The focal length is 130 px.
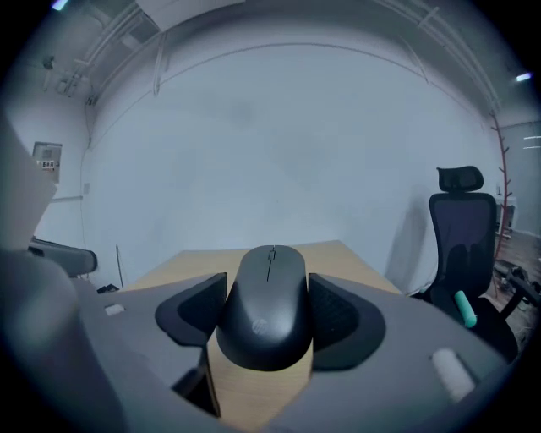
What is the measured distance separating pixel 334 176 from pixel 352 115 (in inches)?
15.64

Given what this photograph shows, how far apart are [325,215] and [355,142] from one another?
444 millimetres

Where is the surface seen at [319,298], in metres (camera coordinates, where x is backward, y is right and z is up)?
(-0.070, 0.031, -0.054)

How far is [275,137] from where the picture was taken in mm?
607

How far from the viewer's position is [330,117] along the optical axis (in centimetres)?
56.5

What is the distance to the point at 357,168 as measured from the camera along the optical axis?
23.59 inches

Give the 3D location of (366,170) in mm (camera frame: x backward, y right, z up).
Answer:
(-596, 538, 242)

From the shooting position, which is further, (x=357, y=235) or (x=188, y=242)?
(x=188, y=242)

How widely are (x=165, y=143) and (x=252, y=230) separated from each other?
2.694 ft

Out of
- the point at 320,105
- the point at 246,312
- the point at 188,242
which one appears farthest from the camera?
the point at 188,242

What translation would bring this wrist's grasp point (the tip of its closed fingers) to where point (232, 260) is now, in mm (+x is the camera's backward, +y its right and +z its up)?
(-487, -175, -174)

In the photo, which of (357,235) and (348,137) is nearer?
(348,137)

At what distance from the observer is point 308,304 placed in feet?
0.270

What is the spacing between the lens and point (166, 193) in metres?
0.695

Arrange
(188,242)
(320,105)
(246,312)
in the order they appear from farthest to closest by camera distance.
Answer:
(188,242) → (320,105) → (246,312)

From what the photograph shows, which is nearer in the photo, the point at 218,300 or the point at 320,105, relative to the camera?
the point at 218,300

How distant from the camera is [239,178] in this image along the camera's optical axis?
25.71 inches

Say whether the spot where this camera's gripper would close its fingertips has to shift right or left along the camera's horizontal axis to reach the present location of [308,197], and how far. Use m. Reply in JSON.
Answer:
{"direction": "right", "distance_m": 0.204}

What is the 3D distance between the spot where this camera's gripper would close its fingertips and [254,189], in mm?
584

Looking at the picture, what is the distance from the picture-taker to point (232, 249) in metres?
0.712

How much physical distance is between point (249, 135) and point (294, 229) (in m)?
0.557

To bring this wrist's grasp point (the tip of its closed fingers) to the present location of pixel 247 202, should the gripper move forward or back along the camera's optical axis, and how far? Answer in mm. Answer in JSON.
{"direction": "forward", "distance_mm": 564}

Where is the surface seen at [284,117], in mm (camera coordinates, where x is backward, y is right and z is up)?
(-585, 76, 509)

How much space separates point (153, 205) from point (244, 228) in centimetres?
69.7

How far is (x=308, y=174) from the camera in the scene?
626 millimetres

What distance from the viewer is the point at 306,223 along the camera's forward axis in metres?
0.666

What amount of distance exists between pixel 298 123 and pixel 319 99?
0.707 feet
